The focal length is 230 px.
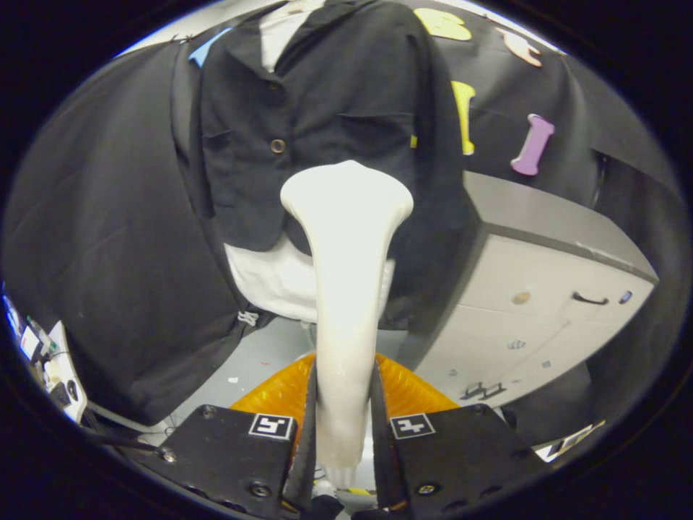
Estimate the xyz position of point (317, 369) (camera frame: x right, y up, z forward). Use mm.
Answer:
(-16, -69, 115)

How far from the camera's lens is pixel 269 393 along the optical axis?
8.6 centimetres

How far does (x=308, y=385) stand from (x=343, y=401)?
21mm

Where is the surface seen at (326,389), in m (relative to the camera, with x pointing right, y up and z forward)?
(-0.011, -0.078, 0.103)

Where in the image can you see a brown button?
[277, 146]

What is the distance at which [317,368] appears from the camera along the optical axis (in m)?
0.12

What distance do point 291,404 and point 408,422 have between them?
0.167 feet

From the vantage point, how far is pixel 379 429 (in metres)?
0.06

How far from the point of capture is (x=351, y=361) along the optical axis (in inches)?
4.38

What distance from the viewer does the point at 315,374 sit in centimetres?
11.2

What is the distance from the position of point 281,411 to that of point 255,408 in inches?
0.44

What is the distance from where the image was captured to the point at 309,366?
0.12 meters

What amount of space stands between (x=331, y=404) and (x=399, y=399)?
0.04 meters

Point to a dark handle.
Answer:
(590, 299)

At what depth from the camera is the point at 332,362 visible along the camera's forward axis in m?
0.11

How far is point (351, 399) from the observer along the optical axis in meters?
0.10
